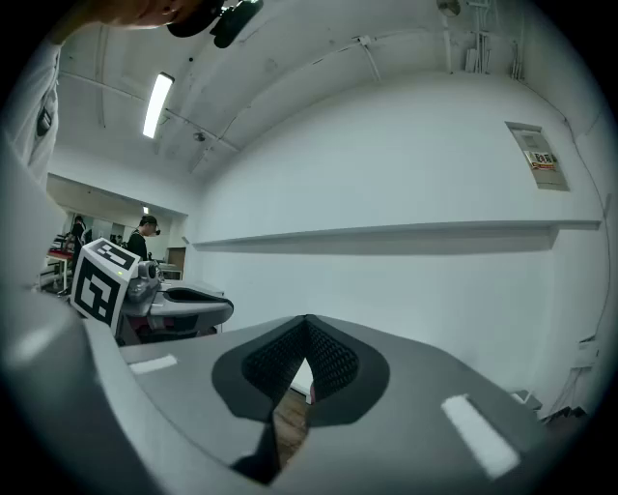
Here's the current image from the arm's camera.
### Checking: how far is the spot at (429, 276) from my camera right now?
About 0.73 m from the camera.

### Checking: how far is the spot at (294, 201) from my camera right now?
About 1.23 m from the camera.

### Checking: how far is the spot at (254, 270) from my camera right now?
About 1.58 m from the camera.

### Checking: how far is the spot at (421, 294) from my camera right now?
About 0.74 m from the camera.

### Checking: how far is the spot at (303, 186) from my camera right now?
About 1.21 m from the camera.

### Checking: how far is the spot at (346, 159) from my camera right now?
About 1.02 m from the camera.

